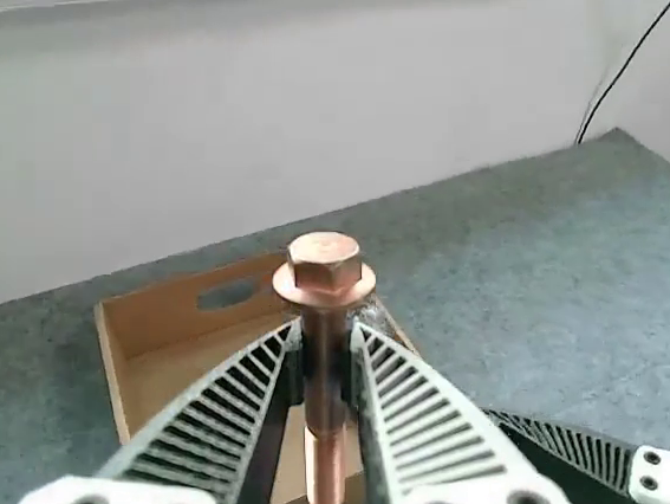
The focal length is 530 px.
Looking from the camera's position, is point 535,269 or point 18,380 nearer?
point 18,380

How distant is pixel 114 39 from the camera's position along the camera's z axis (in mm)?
391

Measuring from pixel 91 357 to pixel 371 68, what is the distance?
0.357 m

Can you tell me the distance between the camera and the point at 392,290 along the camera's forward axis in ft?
1.622

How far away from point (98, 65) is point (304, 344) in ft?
1.177

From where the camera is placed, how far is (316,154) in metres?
0.538

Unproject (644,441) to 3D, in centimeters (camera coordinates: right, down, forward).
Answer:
(21.9, 13.4, 37.7)

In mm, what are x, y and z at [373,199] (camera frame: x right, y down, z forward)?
(45, -61, 618)

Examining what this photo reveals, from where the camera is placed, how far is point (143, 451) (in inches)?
3.32

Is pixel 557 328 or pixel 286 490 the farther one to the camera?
pixel 557 328

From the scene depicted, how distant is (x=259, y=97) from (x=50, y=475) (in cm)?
33.0

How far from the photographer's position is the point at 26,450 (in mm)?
366

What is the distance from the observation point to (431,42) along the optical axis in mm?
526

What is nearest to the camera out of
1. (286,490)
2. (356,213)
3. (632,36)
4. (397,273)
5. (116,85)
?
(286,490)

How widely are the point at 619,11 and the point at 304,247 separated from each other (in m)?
0.679

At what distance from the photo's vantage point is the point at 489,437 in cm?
8.7

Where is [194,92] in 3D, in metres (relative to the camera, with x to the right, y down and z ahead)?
(-0.116, -0.131, 0.442)

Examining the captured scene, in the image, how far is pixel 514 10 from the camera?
55.3 centimetres

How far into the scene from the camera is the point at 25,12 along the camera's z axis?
1.169 feet

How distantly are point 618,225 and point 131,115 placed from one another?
0.506m

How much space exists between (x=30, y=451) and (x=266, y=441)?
0.346m

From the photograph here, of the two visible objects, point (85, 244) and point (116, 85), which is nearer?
point (116, 85)

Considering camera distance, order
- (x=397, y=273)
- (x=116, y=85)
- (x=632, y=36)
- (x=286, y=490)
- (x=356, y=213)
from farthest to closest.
(x=632, y=36)
(x=356, y=213)
(x=397, y=273)
(x=116, y=85)
(x=286, y=490)
